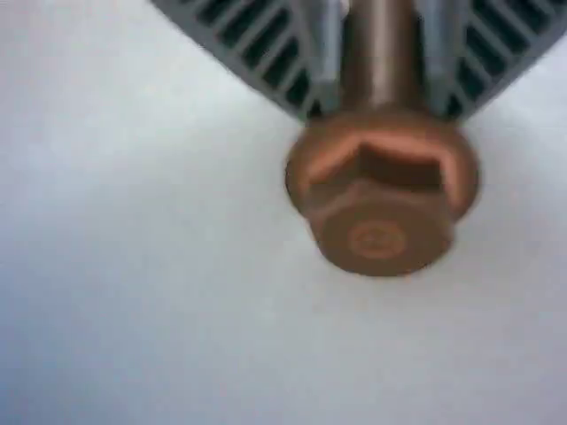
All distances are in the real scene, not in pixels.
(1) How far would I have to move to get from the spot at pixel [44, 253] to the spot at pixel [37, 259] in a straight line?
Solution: 0.5 cm.
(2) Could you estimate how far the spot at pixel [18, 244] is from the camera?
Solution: 14.3 cm.
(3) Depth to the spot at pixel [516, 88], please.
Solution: 9.3 cm.
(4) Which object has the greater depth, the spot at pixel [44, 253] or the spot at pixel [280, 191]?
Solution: The spot at pixel [44, 253].
